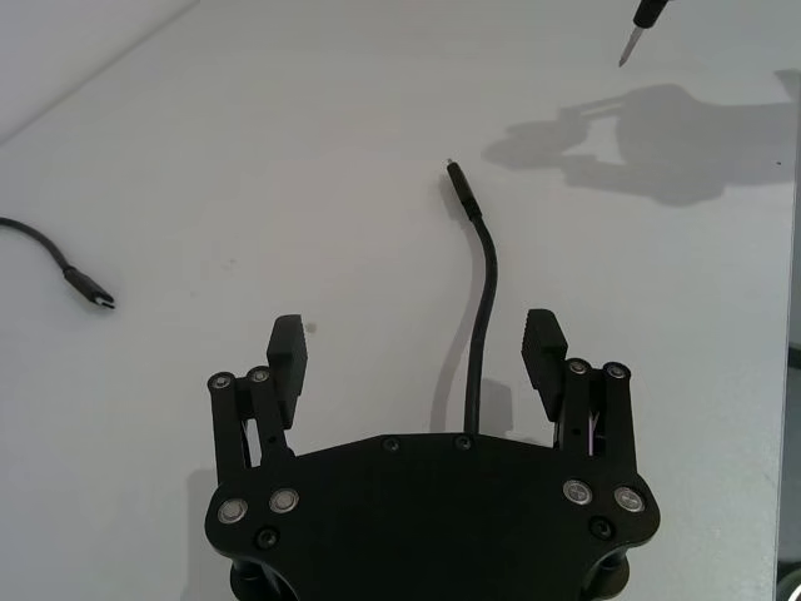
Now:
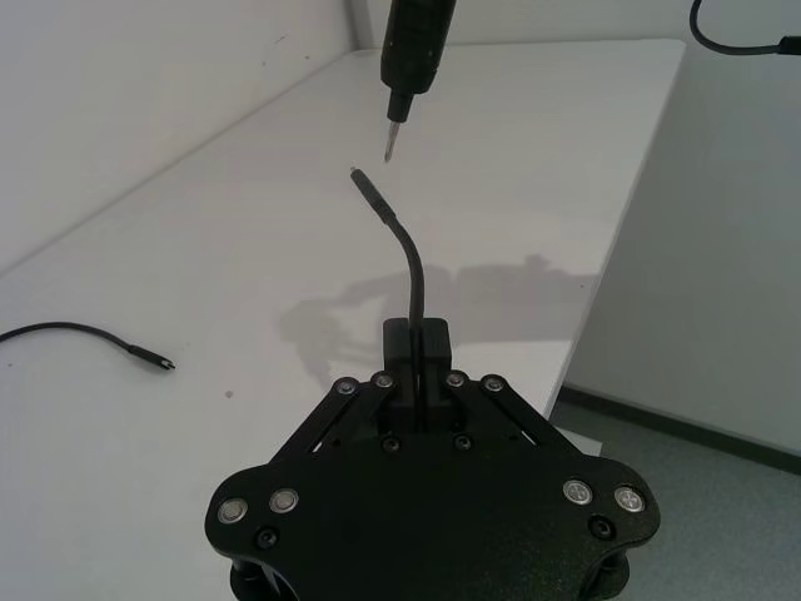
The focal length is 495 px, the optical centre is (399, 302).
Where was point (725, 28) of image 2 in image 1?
out of view
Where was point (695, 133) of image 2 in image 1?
out of view
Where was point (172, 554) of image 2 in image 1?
hidden
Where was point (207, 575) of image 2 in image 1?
hidden
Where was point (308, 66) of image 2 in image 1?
out of view
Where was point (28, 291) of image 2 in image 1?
out of view
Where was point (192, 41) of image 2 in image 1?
out of view
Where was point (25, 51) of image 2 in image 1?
out of view
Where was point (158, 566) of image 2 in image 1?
hidden
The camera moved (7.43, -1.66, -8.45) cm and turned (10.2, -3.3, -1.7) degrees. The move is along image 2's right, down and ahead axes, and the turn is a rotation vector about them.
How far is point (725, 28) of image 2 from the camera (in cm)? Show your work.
In image 1: out of view, so can't triangulate
Depth by eye ≈ 53.3 cm
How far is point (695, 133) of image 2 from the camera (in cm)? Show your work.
In image 1: out of view, so can't triangulate
Depth by eye ≈ 62.2 cm
